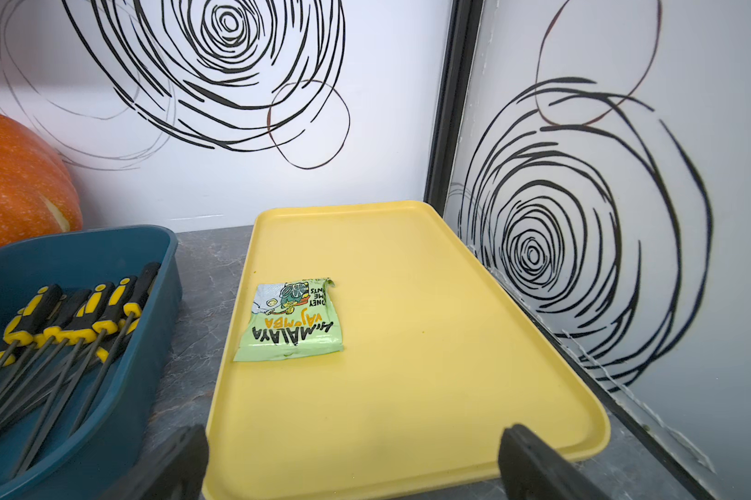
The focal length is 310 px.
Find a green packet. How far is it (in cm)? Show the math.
Pixel: (293, 326)
Edges: (248, 324), (336, 315)
Span in pixels = √((336 − 248)² + (324 − 315)²) = 88 px
Actual span ≈ 8.2 cm
Depth = focal length × actual span / span in pixels = 310 × 8.2 / 88 = 28.9 cm
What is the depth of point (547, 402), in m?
0.224
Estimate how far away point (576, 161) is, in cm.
30.7
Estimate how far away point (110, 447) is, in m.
0.171
